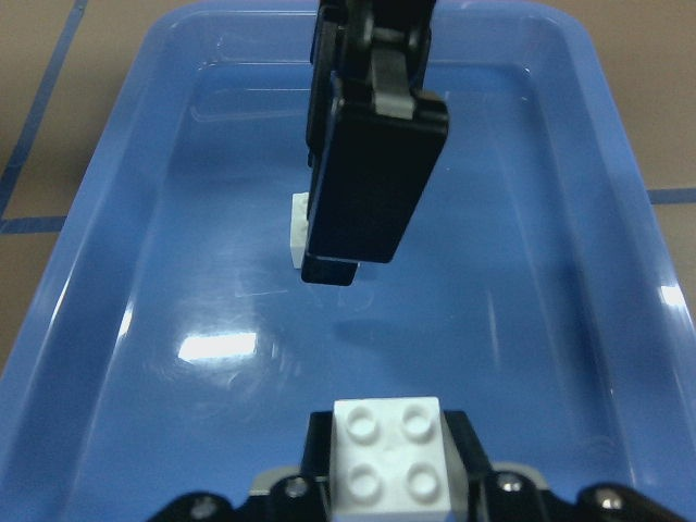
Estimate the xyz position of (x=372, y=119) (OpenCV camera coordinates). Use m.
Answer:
(0.005, -0.033, 0.116)

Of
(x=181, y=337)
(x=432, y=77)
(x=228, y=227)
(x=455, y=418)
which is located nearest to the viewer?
(x=455, y=418)

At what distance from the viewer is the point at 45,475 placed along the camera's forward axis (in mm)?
190

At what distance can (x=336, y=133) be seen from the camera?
0.390 ft

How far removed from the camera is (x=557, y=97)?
0.966ft

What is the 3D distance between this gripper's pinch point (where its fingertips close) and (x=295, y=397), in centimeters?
6.4

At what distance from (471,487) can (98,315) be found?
17.9cm

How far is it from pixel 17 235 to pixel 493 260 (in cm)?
24.6

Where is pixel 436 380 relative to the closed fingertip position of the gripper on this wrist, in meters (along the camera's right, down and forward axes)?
(0.025, -0.007, 0.057)

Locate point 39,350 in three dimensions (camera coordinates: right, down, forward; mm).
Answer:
(-121, 35, 196)

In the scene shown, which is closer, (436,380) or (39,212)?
(436,380)

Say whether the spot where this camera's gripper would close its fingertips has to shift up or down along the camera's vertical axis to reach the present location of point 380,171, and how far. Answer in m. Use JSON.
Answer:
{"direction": "up", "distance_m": 0.080}

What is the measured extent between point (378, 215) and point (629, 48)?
11.77 inches

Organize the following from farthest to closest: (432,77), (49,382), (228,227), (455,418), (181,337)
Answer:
1. (432,77)
2. (228,227)
3. (181,337)
4. (49,382)
5. (455,418)

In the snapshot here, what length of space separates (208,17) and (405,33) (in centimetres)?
22.9

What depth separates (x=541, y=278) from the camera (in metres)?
0.243

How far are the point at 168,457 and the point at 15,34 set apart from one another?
335 millimetres

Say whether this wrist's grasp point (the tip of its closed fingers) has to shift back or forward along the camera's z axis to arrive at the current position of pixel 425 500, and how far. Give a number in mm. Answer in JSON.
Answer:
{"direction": "back", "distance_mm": 25}

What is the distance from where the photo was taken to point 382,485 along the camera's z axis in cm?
13.8

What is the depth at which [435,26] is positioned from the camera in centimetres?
31.4

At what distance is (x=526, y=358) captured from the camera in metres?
0.221

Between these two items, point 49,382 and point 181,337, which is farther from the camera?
point 181,337

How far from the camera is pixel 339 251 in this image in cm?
15.3

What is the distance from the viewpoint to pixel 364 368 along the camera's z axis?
0.220m

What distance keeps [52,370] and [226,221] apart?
0.347 feet

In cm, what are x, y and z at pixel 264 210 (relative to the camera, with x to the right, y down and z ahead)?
(-4.5, -2.7, 26.8)

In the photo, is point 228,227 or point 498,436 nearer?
point 498,436
